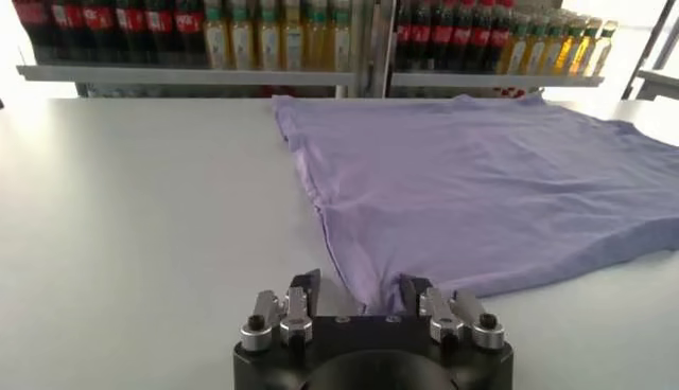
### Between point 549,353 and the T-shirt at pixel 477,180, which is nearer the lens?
point 549,353

